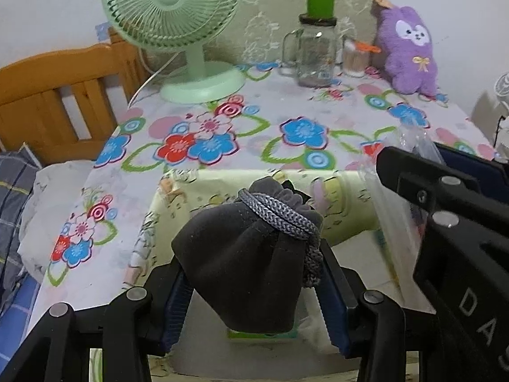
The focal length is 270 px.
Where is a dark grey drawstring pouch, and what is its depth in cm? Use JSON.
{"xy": [248, 255], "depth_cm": 9.3}
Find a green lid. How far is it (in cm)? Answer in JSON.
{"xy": [319, 2], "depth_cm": 41.2}
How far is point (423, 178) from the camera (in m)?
0.086
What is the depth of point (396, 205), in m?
0.135
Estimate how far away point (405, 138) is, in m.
0.115
